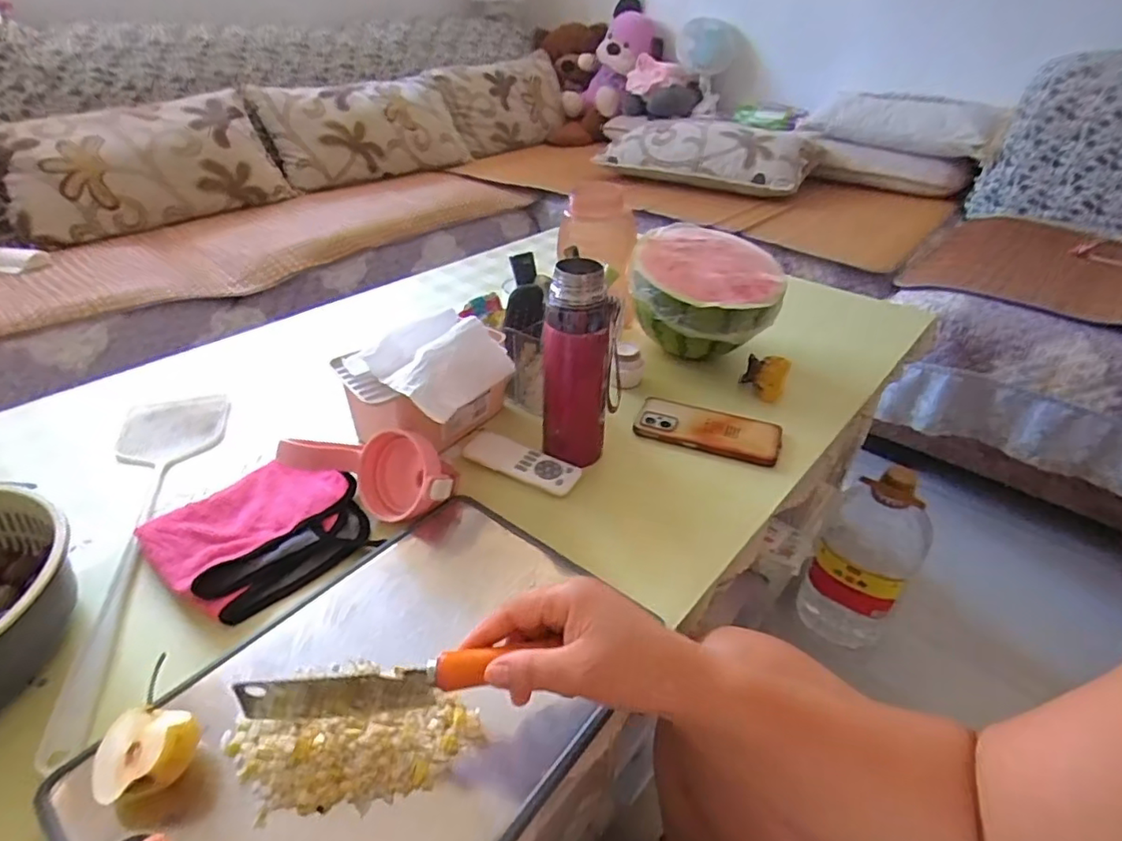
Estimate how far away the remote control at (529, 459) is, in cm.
62.0
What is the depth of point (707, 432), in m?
0.670
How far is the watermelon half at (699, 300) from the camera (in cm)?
79.4
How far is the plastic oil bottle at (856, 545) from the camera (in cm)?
95.2
